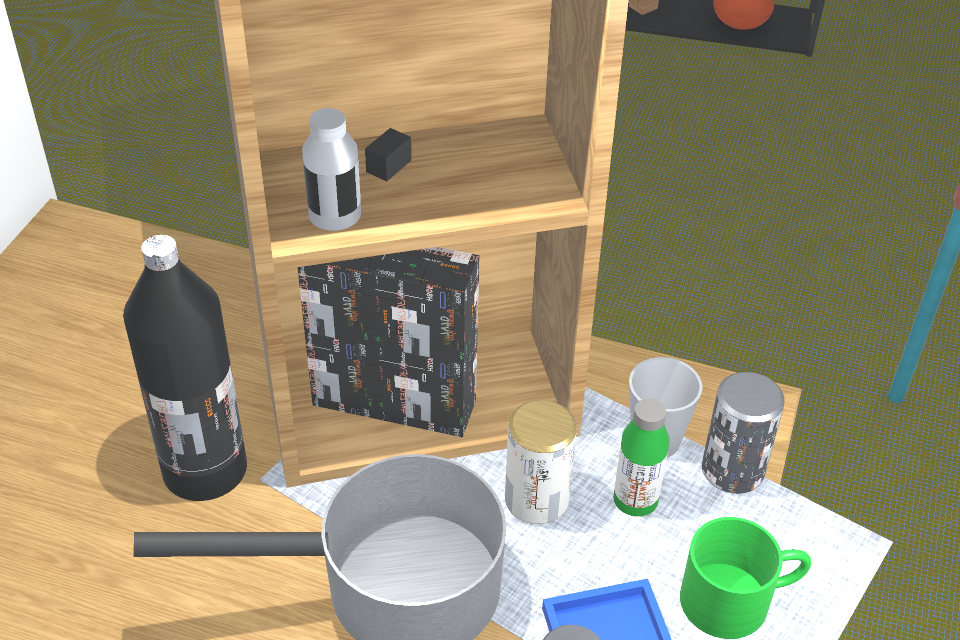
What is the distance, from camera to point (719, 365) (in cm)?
234.3

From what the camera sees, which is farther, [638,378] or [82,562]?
[638,378]

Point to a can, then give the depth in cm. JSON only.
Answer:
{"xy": [539, 461], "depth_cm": 126.2}

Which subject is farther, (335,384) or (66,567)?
(335,384)

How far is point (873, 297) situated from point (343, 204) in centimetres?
157.5

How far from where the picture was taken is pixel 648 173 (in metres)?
2.719

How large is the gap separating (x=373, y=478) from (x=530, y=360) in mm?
276

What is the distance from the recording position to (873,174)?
2730 mm

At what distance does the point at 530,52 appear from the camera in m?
1.239

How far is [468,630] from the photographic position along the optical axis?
1.223m

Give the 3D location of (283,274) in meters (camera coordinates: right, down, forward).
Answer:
(-0.202, -0.047, 1.361)

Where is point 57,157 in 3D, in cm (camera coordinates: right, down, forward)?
(-86.9, -33.4, 272.1)

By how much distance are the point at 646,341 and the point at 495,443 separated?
1.029 meters

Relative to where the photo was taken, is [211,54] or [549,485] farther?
[211,54]

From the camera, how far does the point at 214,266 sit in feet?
5.247

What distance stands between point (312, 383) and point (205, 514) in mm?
174

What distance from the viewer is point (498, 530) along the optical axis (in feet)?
4.114

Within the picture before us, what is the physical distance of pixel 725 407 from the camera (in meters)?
1.295
